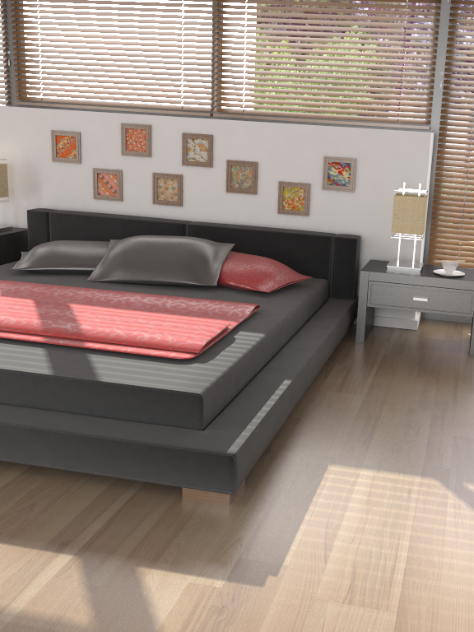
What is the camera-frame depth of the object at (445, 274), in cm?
414.9
